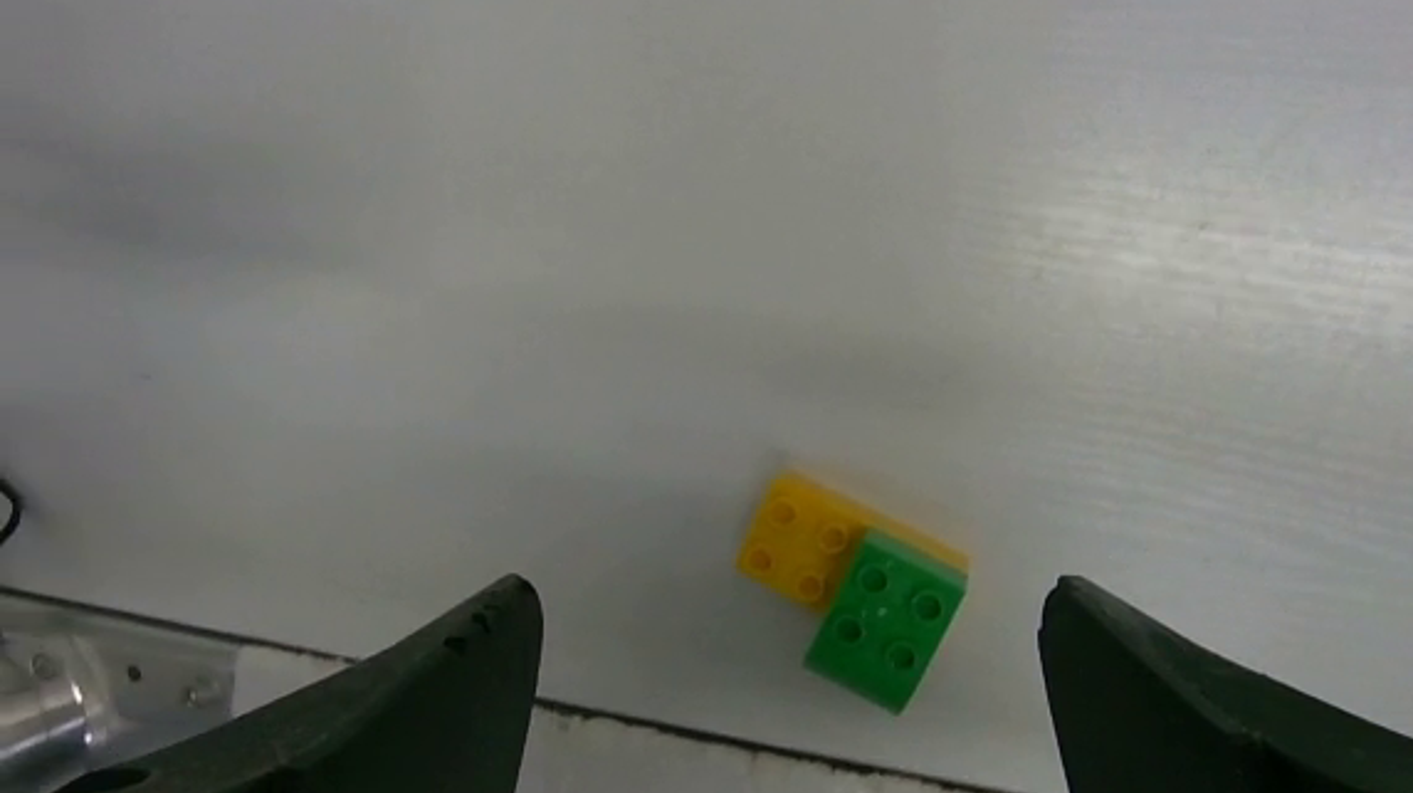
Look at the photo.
Please check if the green lego located at (897, 601)'s width goes beyond 1 centimetre. Reply YES or NO.
YES
What's the range from the camera to the yellow lego located at (809, 527) (cm)? A rough figure will do. Just the number.
28
